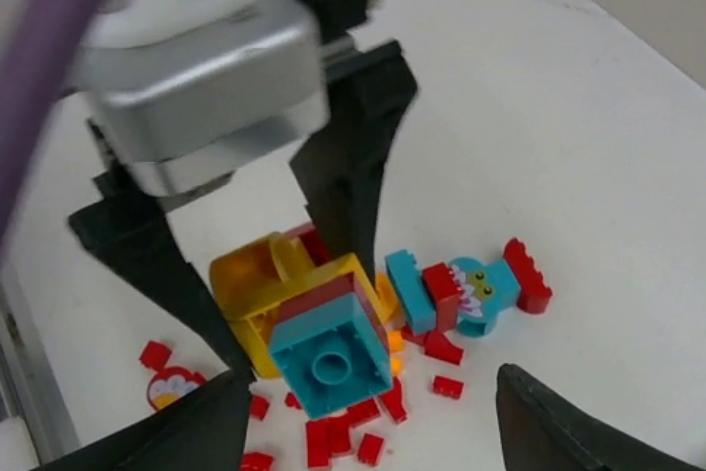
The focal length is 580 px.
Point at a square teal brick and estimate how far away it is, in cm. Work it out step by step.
Position in the image: (328, 353)
Endpoints: (310, 311), (351, 403)
Span in the image = √((351 - 310)² + (403 - 311)²) = 101 px
True span ≈ 3.5 cm
Depth = focal length · true span / span in the image = 580 · 3.5 / 101 = 20.1 cm
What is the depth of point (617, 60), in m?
0.627
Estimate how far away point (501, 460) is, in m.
0.443
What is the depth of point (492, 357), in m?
0.481
